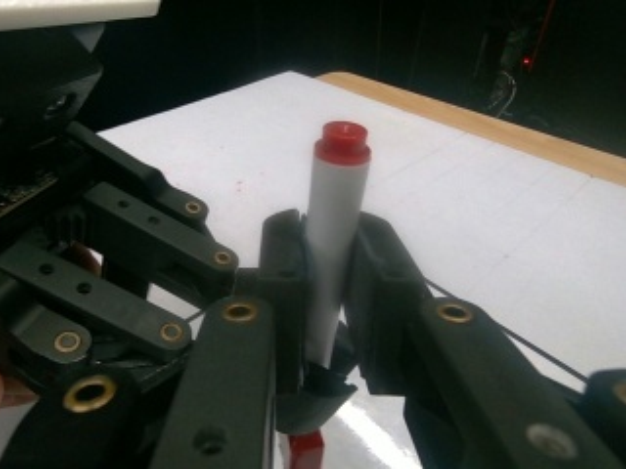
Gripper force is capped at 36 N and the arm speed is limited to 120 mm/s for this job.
Quick one: depth of the spot at (464,315), in centimetres? Format: JSON
=> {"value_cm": 7.0}
How far is the slim red-ended marker @ (335,245) from where the picture was taken, in centimetres? Format: JSON
=> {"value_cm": 9.0}
Which is closer: the spot at (319,100), the spot at (298,202)? Format: JSON
=> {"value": "spot at (298,202)"}
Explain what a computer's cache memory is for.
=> Cache memory keeps frequently used data close to the processor so it can be reached quickly.
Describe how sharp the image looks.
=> Somewhat soft and grainy.
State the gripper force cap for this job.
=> The gripper force is capped at 36 N.
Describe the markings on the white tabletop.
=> Small, faint red specks and thin lines.
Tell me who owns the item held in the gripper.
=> Can't tell from the photo.
At what distance from the camera does the spot at (366,411) appear, in centimetres? Format: JSON
=> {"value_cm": 20.3}
